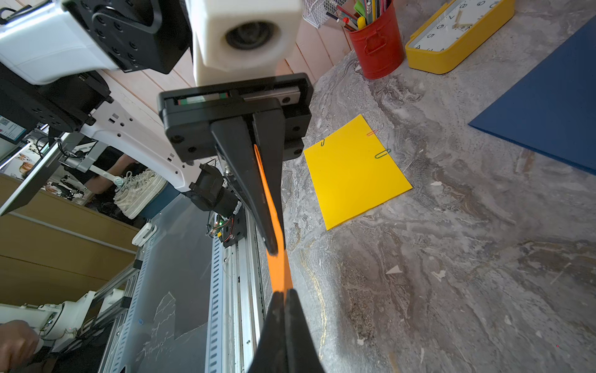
Give the depth of point (x=149, y=211) relative to the camera. (in inches) A rough figure will do. Point (x=149, y=211) sits about 35in away.
depth from camera for point (x=402, y=280)
(in inches) A rough figure will do. 11in or so.
Kindly provide the distance between point (x=149, y=211) and point (x=428, y=147). (in inches) A rough figure will do. Roughly 40in.
depth from camera for point (x=129, y=131)
(in inches) A rough figure will do. It's 14in away.
Distance of point (x=525, y=239) from the lens, in inches? A rough figure will do. Approximately 9in.
